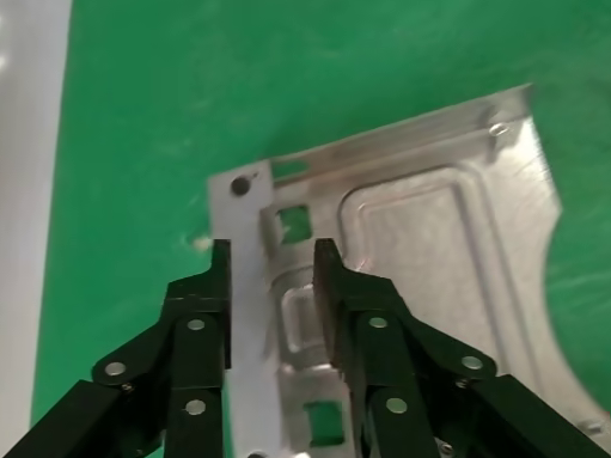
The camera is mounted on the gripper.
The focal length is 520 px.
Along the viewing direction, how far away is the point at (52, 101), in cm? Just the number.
35.8
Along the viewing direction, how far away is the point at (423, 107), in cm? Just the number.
21.9
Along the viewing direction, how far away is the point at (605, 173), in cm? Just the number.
19.5
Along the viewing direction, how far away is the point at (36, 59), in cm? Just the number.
37.7
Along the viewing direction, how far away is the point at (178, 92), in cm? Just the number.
26.1
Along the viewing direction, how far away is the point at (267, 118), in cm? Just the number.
24.2
